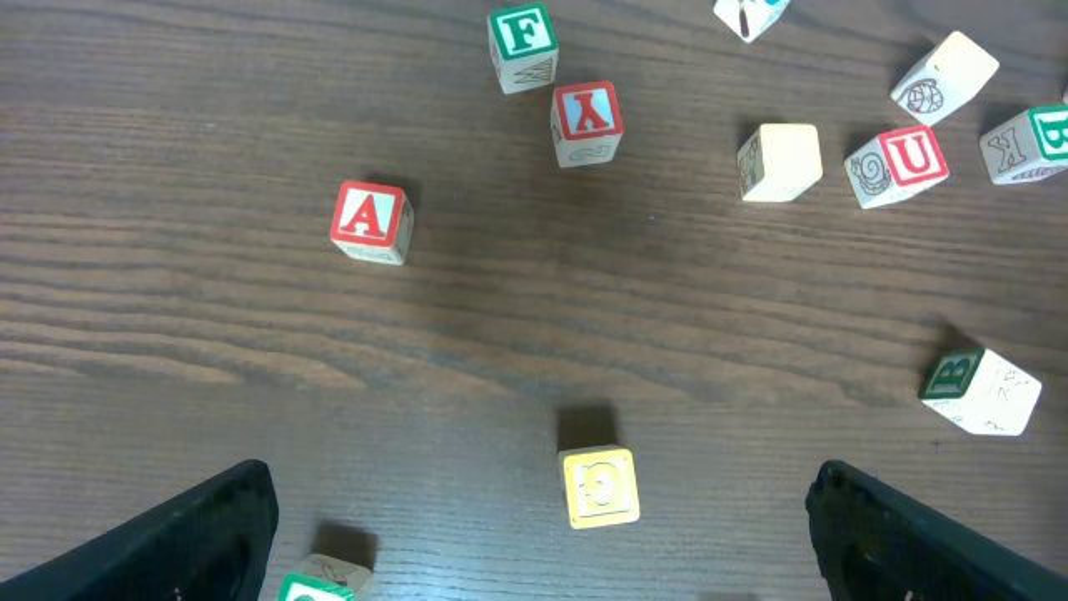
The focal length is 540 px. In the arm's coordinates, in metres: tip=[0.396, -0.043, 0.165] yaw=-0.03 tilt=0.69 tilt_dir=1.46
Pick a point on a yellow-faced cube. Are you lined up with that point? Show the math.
Yellow-faced cube: at (594, 468)
Where the gripper would land if it went straight down: (510, 452)
Gap right in the picture: about 0.035 m
Gap up in the picture: about -0.005 m
Picture right, in the arm's axes = (cos(yaw), sin(yaw)) = (cos(-0.03), sin(-0.03)) = (1.000, -0.030)
Picture up, in the arm's axes = (-sin(yaw), cos(yaw)) = (0.030, 1.000)
Move = gap right * picture right + gap up * picture up = 0.035 * (1.000, -0.030) + (-0.005) * (0.030, 1.000) = (0.035, -0.006) m
Goal = tip + move = (0.396, -0.043) + (0.035, -0.006) = (0.431, -0.049) m
Distance to move = sqrt(0.035^2 + (-0.006)^2) = 0.036 m
Lined up (within 0.02 m)? 0.036 >= 0.02, so no
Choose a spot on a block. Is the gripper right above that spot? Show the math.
Block: at (947, 77)
Where the gripper would land if it went straight down: (510, 452)
Gap right in the picture: about 0.223 m
Gap up in the picture: about 0.192 m
Picture right, in the arm's axes = (cos(yaw), sin(yaw)) = (cos(-0.03), sin(-0.03)) = (1.000, -0.030)
Picture up, in the arm's axes = (-sin(yaw), cos(yaw)) = (0.030, 1.000)
Move = gap right * picture right + gap up * picture up = 0.223 * (1.000, -0.030) + 0.192 * (0.030, 1.000) = (0.229, 0.185) m
Goal = tip + move = (0.396, -0.043) + (0.229, 0.185) = (0.625, 0.142) m
Distance to move = sqrt(0.229^2 + 0.185^2) = 0.294 m
Lined up (within 0.02 m)? 0.294 >= 0.02, so no
